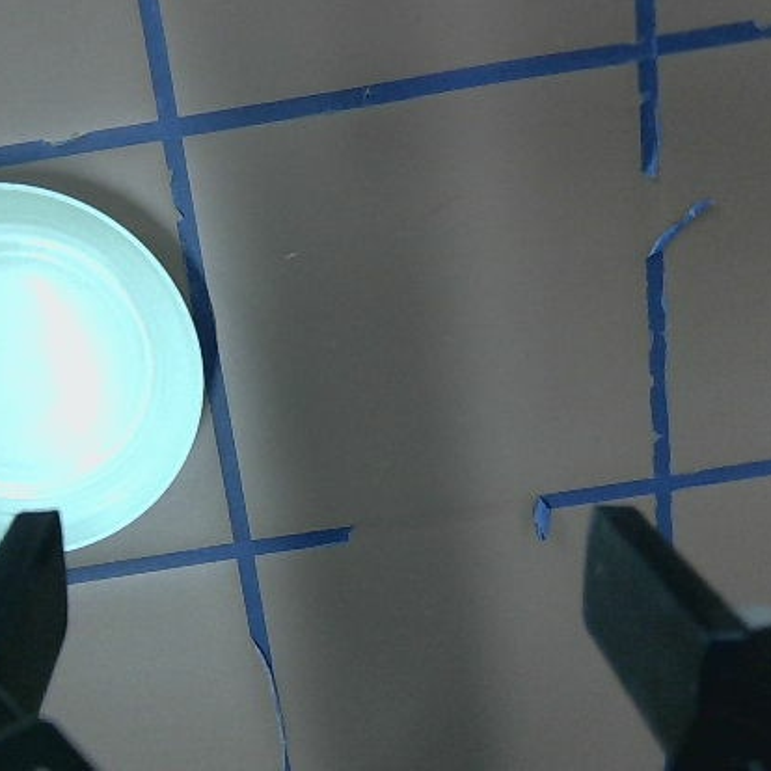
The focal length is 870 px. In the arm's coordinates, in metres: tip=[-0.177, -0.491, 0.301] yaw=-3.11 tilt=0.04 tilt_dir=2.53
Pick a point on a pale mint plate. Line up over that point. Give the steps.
Pale mint plate: at (8, 351)
Spot straight below the gripper: (276, 261)
Error right in the picture ≈ -0.141 m
Error up in the picture ≈ -0.044 m
Picture right, in the arm's axes = (cos(yaw), sin(yaw)) = (cos(-3.11), sin(-3.11)) = (-1.000, -0.032)
Picture up, in the arm's axes = (-sin(yaw), cos(yaw)) = (0.032, -1.000)
Move = error right × picture right + error up × picture up = -0.141 × (-1.000, -0.032) + (-0.044) × (0.032, -1.000) = (0.140, 0.049) m
New position = tip + move = (-0.177, -0.491) + (0.140, 0.049) = (-0.037, -0.442) m
Distance to move = √(0.140² + 0.049²) = 0.148 m
Already lined up (within 0.02 m)? 0.148 ≥ 0.02, so no
